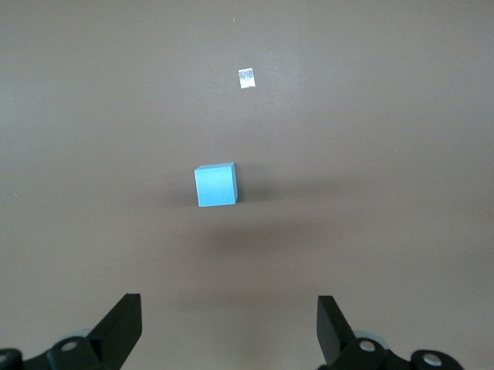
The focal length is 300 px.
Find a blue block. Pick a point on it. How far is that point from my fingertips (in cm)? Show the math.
Where the fingertips would meet: pixel (230, 301), depth ~ 16.4 cm
Blue block: pixel (214, 179), depth ~ 48.7 cm
Ahead = object depth - fingertip depth = 48.7 - 16.4 = 32.3 cm
Right of the fingertips ~ -4.6 cm
Down from the fingertips ~ -7.7 cm
Straight-line distance = sqrt(ahead**2 + right**2 + down**2) = sqrt(32.3**2 + (-4.6)**2 + (-7.7)**2) = 33.5 cm
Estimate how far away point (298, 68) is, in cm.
48.7
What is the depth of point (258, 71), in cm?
49.0
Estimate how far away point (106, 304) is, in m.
0.59
